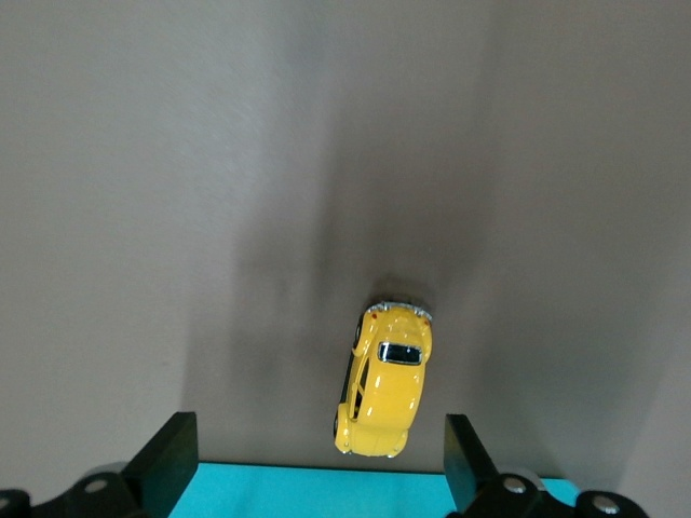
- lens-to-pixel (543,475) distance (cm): 30.8
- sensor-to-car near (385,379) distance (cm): 23.5
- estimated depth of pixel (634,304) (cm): 27.2
